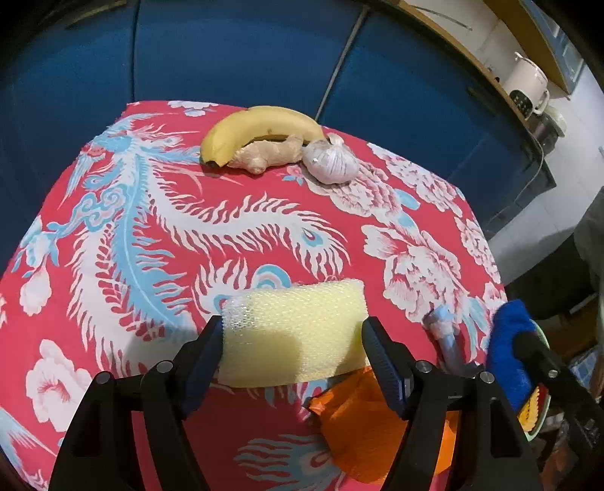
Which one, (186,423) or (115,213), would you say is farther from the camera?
(115,213)

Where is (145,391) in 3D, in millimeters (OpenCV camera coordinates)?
(-50, 44, 56)

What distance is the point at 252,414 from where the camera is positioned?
10.1cm

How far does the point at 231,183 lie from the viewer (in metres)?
0.18

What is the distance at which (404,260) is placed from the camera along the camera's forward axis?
0.19 metres

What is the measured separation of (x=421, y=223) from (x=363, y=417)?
0.22 metres

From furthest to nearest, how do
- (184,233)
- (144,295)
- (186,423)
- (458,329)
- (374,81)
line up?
1. (374,81)
2. (458,329)
3. (184,233)
4. (144,295)
5. (186,423)

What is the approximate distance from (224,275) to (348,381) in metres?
0.10

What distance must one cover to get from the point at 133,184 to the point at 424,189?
34.5 cm

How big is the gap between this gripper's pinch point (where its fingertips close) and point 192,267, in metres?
0.07

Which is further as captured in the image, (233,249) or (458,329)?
(458,329)

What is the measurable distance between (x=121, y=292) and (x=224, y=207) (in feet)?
0.31

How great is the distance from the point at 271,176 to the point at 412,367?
0.595 ft

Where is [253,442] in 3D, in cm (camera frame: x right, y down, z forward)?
(-2.3, 9.5, 9.2)

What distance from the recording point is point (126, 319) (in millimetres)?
104

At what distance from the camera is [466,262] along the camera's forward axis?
0.23 meters

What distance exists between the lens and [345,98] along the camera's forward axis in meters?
0.38

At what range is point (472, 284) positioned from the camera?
213 millimetres

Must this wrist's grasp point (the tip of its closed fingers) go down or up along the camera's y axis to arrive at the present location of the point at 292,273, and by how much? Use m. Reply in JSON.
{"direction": "up", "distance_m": 0.025}

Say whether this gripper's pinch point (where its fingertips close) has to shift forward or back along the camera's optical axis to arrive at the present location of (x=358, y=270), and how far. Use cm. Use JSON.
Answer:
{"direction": "forward", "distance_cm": 4.1}

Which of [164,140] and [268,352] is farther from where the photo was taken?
[164,140]

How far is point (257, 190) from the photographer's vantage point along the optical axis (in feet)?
0.61

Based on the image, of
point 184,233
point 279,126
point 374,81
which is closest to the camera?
point 184,233

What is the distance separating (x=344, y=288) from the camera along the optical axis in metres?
0.13

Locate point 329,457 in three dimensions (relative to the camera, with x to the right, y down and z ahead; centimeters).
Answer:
(1.8, 11.3, 9.5)

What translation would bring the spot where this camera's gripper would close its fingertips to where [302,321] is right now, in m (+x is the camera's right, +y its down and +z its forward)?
(0.003, -0.003, -0.015)

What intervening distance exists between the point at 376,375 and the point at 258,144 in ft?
0.62
